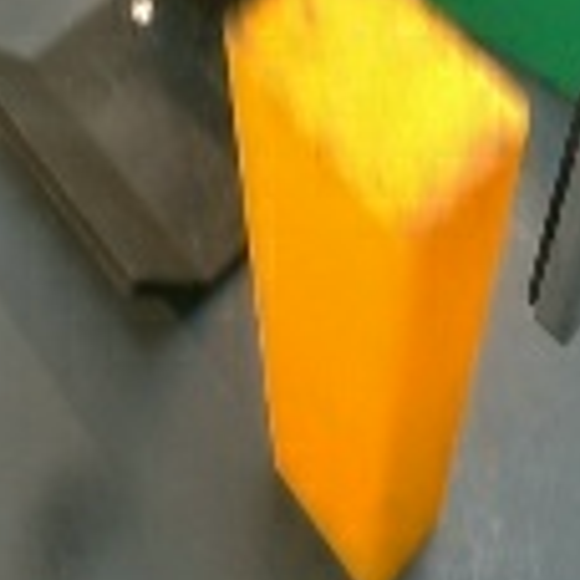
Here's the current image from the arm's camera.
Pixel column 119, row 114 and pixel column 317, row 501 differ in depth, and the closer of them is pixel column 317, row 501.
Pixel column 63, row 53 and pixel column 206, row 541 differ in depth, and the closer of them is pixel column 206, row 541.
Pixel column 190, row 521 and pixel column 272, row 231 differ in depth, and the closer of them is pixel column 272, row 231.
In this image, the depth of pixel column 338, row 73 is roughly 14.0cm.
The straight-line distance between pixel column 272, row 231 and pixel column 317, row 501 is 9.4cm.
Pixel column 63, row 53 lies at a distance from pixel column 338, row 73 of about 23.3cm.
